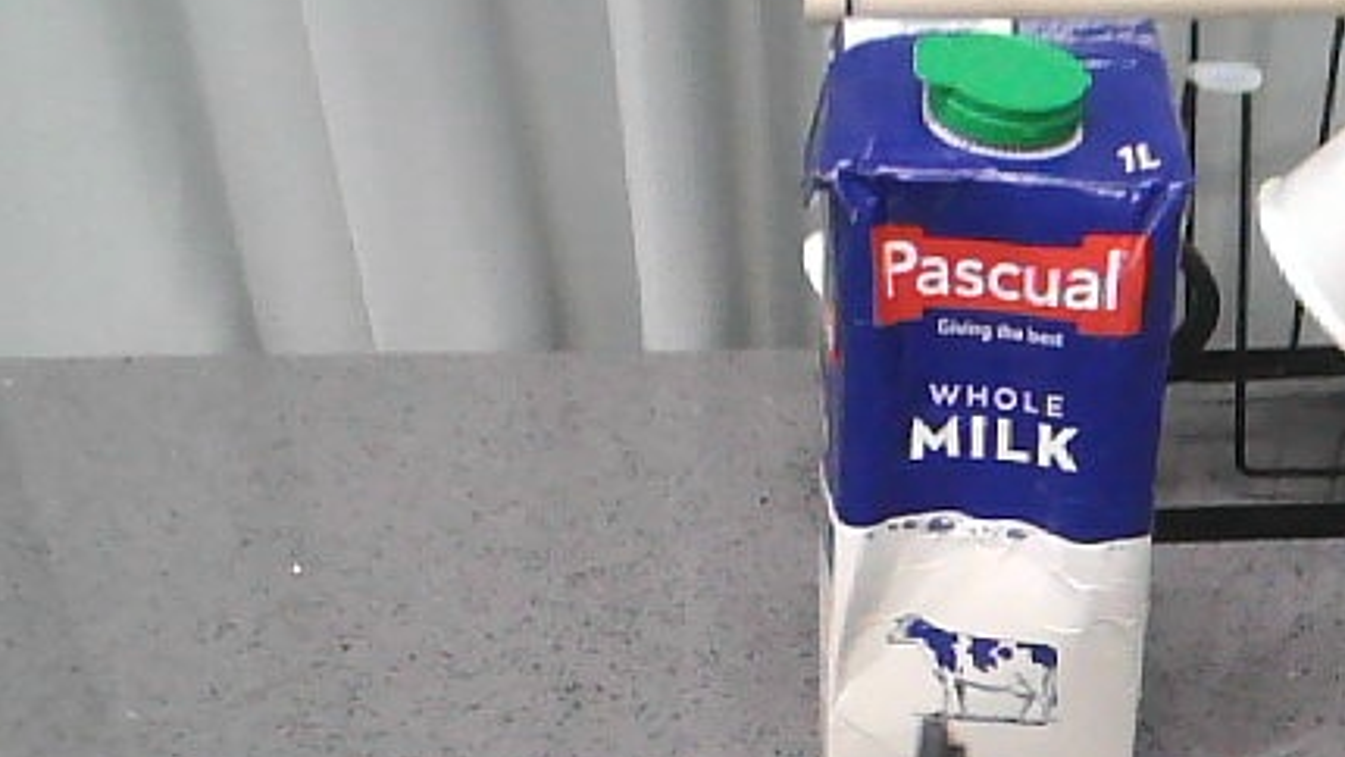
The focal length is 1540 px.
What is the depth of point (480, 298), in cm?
67.9
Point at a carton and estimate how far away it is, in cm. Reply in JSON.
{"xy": [999, 186], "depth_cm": 29.7}
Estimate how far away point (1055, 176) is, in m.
0.296
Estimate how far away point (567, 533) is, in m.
0.555
